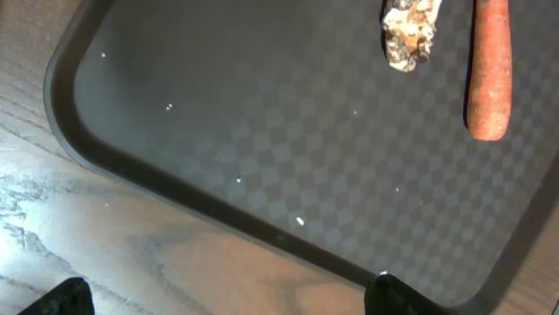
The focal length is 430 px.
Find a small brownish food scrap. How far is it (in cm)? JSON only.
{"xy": [413, 5], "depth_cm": 27.6}
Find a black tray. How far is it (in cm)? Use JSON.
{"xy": [229, 98], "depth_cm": 27.0}
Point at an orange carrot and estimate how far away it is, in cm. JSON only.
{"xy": [488, 100], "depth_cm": 31.5}
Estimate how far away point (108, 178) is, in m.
0.258
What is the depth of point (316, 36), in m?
0.281
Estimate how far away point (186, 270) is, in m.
0.286
